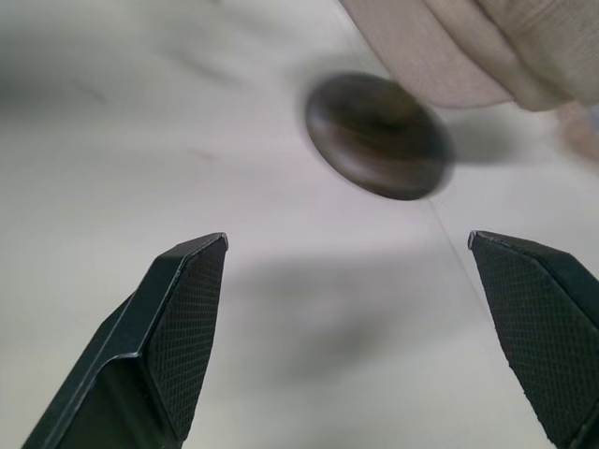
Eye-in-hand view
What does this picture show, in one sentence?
It shows a gripper's two dark fingers over a pale surface with a dark oval object and some beige material near the top.
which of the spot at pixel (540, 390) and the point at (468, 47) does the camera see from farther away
The point at (468, 47)
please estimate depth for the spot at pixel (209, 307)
Approx. 3.4 inches
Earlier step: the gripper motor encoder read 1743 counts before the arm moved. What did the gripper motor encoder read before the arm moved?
It read 1743 counts.
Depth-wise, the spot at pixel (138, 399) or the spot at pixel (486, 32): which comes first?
The spot at pixel (138, 399)
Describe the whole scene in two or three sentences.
A pale, mostly bare surface is seen from above, with a dark, rounded, shiny object resting near the top. Something beige that looks like fabric comes in from the upper right corner. Two dark, textured gripper fingers show at the lower left and right, and much of the picture is blurry.
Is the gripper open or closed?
It is open.
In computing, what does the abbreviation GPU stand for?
Graphics processing unit
